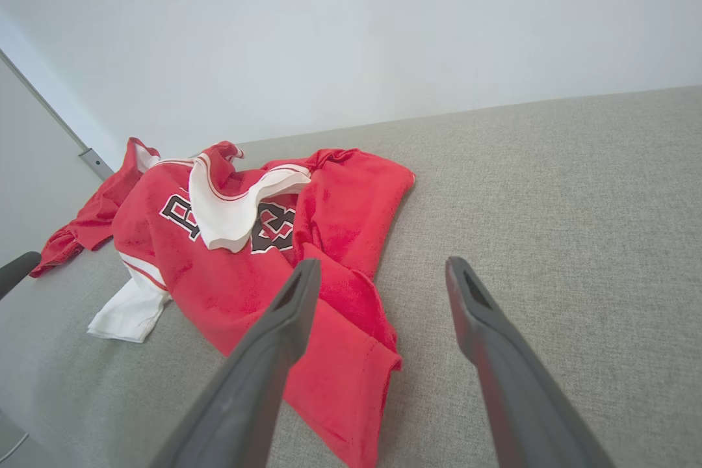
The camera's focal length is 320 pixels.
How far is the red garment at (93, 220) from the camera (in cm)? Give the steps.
True span ≈ 20.6 cm
Edge pixels: (57, 265), (151, 148)
Span in the image = √((151 − 57)² + (265 − 148)²) = 150 px
Distance from the camera = focal length × true span ÷ span in the image = 320 × 20.6 ÷ 150 = 43.9 cm
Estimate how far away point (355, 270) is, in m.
0.21
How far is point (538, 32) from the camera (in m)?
0.45
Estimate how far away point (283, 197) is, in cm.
29.6
